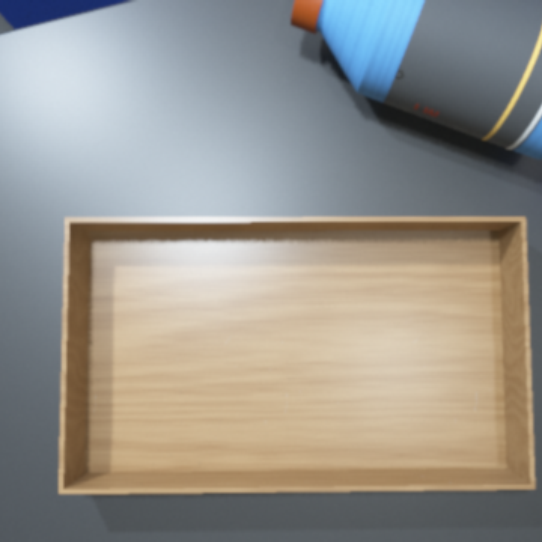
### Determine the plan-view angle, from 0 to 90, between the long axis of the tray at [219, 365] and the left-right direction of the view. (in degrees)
0 deg

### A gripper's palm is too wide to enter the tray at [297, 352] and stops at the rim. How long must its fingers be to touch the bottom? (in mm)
32 mm

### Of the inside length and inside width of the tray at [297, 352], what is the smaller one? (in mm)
128 mm

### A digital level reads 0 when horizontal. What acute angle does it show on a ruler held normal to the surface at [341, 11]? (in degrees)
44 deg

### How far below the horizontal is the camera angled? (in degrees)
85 deg

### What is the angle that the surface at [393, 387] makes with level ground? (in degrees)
0 deg

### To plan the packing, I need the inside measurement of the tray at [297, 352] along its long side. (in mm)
224 mm

